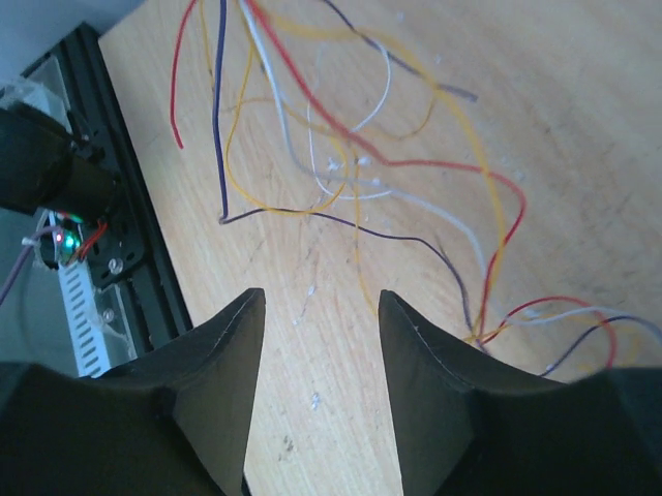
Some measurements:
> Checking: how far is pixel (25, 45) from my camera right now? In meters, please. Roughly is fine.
In camera coordinates, pixel (25, 45) has a depth of 0.58 meters.
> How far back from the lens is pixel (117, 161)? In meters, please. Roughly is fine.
The distance from the camera to pixel (117, 161) is 0.45 meters.
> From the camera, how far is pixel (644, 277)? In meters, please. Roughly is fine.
The z-distance from the camera to pixel (644, 277) is 0.26 meters.
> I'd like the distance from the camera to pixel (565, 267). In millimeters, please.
The camera is separated from pixel (565, 267) by 279 millimeters.
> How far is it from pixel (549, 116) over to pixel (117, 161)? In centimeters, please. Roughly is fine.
Pixel (549, 116) and pixel (117, 161) sit about 44 centimeters from each other.
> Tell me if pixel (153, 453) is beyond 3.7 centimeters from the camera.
yes
